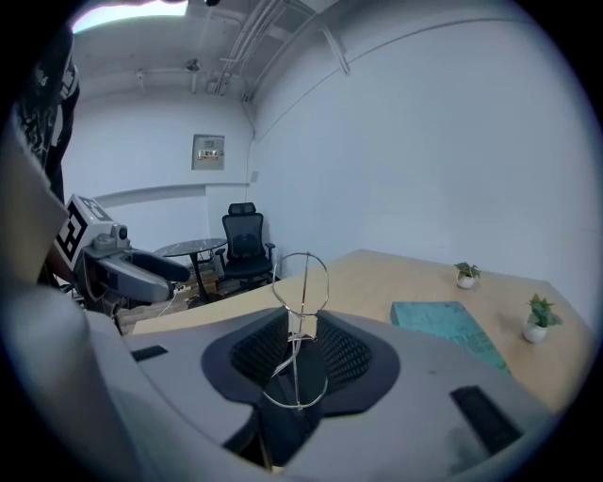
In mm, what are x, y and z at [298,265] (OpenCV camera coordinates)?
(-41, 303, 1528)

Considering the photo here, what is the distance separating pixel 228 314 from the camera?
0.303 metres

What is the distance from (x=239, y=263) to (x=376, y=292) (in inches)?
61.51

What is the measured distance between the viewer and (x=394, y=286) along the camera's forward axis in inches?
15.33

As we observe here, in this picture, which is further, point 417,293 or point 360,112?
point 360,112

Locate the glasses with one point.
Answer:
[301,283]

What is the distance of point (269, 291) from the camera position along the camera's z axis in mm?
416

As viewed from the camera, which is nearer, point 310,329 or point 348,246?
point 310,329

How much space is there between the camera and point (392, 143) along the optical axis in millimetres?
610

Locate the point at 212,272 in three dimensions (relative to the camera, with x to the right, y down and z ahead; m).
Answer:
(-1.251, 0.493, 1.763)

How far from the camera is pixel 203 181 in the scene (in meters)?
1.730

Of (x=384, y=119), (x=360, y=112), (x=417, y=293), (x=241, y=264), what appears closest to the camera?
(x=417, y=293)

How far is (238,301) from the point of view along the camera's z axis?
359mm

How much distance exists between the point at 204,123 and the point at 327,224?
2355 millimetres

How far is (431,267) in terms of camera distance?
47.7cm

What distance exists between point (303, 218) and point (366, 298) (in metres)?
1.023

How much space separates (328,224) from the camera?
1080mm

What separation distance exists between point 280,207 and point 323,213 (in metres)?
0.674
